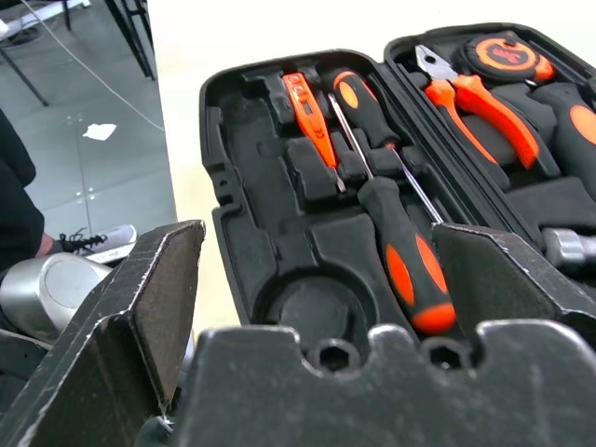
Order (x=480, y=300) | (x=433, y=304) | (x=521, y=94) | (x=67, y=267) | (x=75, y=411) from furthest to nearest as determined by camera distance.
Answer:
(x=67, y=267)
(x=521, y=94)
(x=433, y=304)
(x=480, y=300)
(x=75, y=411)

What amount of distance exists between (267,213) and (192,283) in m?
0.141

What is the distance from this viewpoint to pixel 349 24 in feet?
1.248

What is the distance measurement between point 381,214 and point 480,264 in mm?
130

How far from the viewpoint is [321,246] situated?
7.85 inches

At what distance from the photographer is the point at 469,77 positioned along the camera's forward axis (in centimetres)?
26.7

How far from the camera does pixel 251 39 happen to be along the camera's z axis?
37.3cm

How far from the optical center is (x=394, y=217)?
0.205 m

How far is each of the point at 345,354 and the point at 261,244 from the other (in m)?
0.150

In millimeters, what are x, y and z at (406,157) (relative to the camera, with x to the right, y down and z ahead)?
(71, -39, 234)

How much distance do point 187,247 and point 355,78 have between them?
0.234m

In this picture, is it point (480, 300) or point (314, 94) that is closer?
point (480, 300)

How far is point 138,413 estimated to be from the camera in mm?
63

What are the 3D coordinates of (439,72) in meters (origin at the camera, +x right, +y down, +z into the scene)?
(0.110, -0.112, 0.279)

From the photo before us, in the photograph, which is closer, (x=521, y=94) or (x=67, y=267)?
(x=521, y=94)

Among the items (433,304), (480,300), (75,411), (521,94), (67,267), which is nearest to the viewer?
(75,411)

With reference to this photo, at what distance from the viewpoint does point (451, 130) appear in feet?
0.793

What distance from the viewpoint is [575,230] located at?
0.201 meters

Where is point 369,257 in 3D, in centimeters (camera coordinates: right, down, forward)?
(3.9, 2.0, 19.4)

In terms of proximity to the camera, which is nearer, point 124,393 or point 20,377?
point 124,393

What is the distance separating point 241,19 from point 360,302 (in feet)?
1.148

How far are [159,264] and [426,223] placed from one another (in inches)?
6.91

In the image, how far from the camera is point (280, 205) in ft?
0.767
